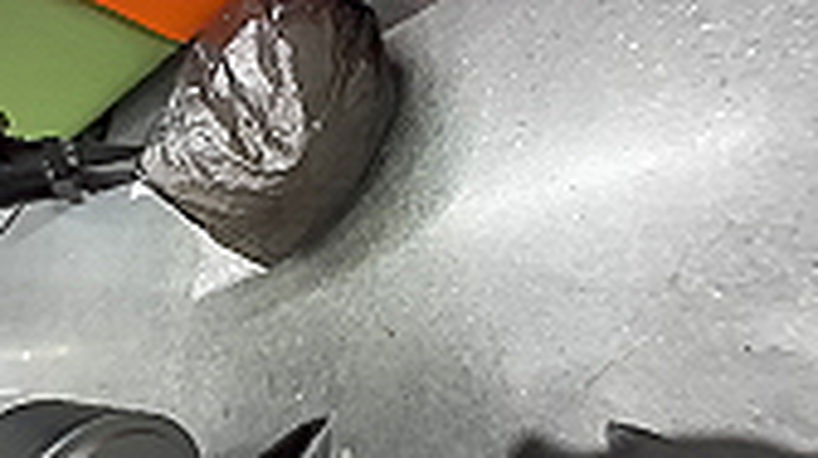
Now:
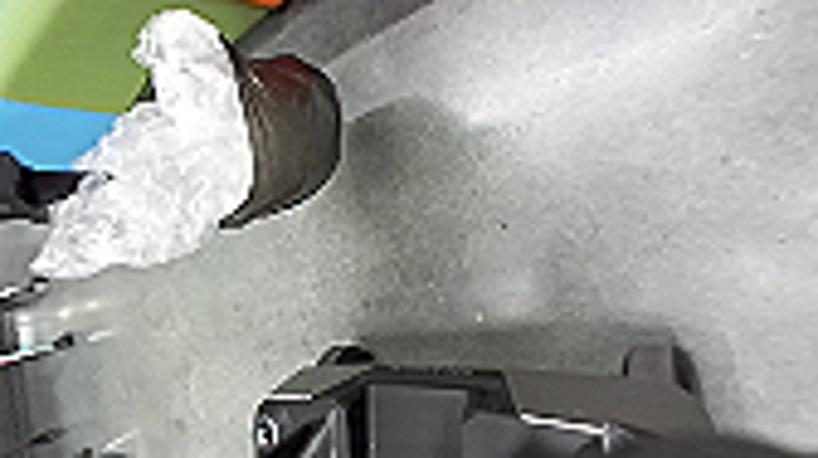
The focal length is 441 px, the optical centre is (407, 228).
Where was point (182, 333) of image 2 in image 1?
hidden
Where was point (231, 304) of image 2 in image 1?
[97, 381]
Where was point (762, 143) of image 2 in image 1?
[728, 261]
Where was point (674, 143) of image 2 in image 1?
[609, 247]
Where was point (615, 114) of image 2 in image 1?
[537, 199]
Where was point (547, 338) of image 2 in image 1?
out of view
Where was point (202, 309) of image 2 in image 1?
[70, 381]
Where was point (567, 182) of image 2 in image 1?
[471, 283]
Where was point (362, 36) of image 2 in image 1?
hidden
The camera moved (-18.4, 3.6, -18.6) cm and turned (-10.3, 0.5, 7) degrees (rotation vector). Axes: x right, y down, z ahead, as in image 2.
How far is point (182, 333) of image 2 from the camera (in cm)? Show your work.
In image 1: hidden, so can't triangulate
Depth by eye ~ 139.5 cm
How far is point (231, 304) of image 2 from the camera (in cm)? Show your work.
In image 1: (97, 381)
Lens distortion: small
Corrected for the turn = (97, 381) rotated by (10.3, -0.5, -7) degrees = (123, 332)
Disparity in x = 123 - 231 = -108 px
Pixels from centre = 123 - 407 = -284 px
Depth = (focal length * move right - pixels from centre * move ahead) / disparity = (441 * (-18.4) - (-284) * (-18.6)) / (-108) = (-8114.4 - 5282.4) / (-108) = -13396.8 / (-108) = 124.0 cm
